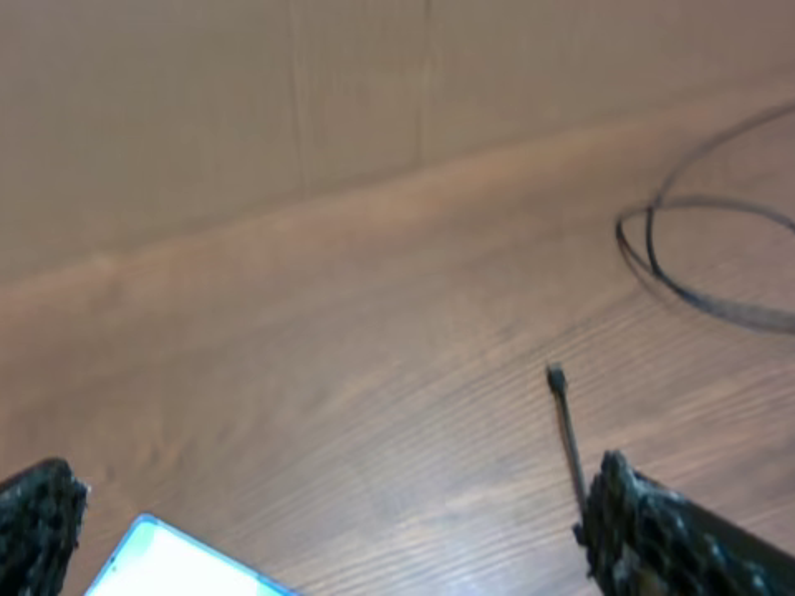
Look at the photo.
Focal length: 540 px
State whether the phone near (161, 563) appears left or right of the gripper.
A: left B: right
A: left
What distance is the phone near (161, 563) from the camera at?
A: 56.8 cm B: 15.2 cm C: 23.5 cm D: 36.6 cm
D: 36.6 cm
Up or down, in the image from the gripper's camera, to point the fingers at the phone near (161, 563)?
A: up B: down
B: down
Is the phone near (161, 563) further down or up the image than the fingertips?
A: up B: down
B: down
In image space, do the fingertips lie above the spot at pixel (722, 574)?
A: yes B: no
A: yes
